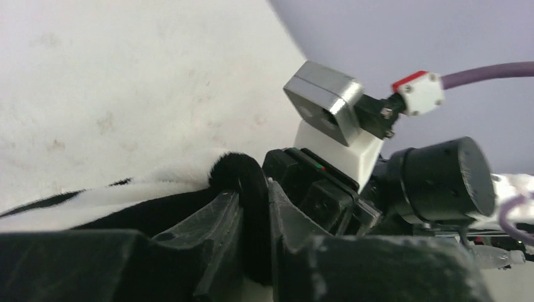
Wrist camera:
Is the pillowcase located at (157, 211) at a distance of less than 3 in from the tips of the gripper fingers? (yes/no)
yes
